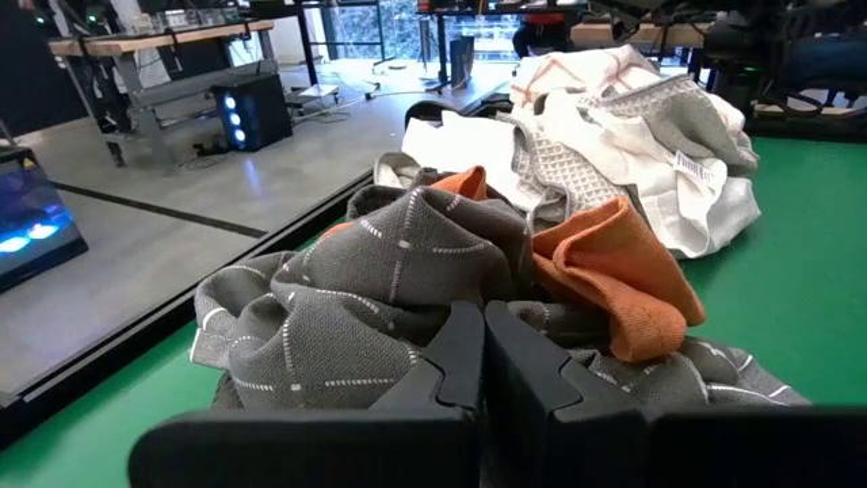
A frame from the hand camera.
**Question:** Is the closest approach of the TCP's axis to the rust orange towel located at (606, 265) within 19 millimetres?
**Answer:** No

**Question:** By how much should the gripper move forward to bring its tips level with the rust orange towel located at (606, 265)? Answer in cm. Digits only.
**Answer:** 2.3

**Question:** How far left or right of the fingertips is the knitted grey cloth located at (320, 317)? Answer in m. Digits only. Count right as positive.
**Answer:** -0.038

